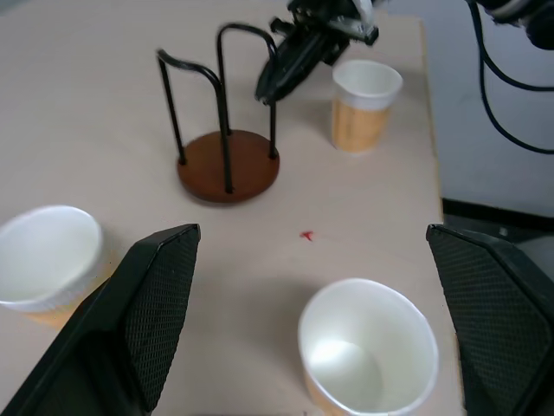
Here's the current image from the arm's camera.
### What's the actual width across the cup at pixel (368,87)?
5.9 centimeters

